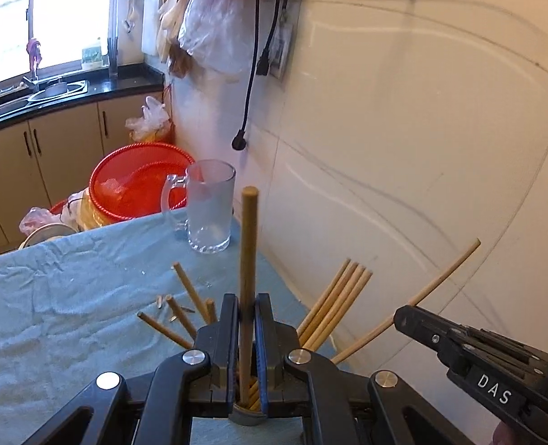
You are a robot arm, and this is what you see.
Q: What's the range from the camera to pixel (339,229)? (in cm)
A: I'd say 49.9 cm.
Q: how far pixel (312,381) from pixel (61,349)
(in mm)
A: Somewhere around 399 mm.
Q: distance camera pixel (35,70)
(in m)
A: About 0.977 m.
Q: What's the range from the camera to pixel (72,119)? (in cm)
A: 99.7 cm, roughly.
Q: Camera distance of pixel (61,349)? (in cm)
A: It's roughly 27.7 cm from the lens.
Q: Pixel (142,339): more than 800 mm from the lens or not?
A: no
